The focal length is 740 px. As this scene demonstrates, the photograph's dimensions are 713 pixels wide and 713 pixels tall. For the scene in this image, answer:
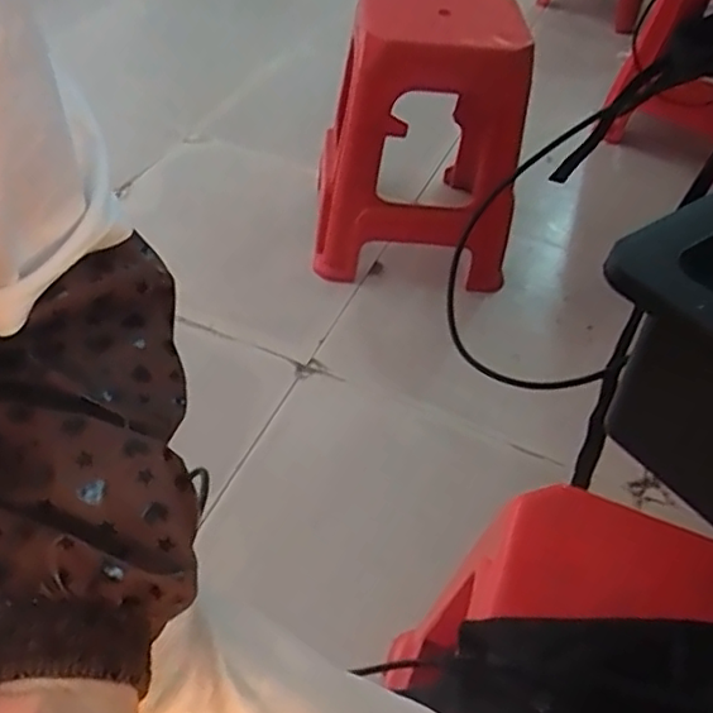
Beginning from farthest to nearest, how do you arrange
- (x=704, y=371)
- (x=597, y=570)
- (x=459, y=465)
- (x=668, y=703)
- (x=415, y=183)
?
1. (x=415, y=183)
2. (x=459, y=465)
3. (x=597, y=570)
4. (x=668, y=703)
5. (x=704, y=371)

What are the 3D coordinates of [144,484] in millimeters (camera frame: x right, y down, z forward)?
(-84, 51, 293)

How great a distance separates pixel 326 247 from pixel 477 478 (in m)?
0.55

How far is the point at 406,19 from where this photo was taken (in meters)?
1.26

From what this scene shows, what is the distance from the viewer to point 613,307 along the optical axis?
4.353 ft

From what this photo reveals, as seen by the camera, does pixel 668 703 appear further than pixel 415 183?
No

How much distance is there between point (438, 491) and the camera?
3.852 ft

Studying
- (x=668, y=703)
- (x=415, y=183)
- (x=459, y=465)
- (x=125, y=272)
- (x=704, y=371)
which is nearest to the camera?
(x=704, y=371)

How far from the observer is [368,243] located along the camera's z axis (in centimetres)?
146.0

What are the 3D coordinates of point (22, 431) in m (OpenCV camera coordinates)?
(-0.134, 0.030, 0.295)

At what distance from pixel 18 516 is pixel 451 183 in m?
1.50

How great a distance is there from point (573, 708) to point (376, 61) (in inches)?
40.86

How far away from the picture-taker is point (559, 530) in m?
0.61

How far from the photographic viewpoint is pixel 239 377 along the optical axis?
1.32 m

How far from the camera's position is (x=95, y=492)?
0.29 metres

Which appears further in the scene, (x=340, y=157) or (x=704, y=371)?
(x=340, y=157)

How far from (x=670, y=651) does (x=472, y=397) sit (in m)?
0.79

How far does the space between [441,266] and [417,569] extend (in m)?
0.60

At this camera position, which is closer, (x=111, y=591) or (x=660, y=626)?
(x=111, y=591)

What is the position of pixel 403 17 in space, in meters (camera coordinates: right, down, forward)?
(0.079, -0.570, 1.244)

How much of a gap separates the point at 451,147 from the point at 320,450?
2.436 feet

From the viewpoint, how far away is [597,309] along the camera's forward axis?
4.518 ft

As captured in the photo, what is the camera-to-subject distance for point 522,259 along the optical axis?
149.5cm
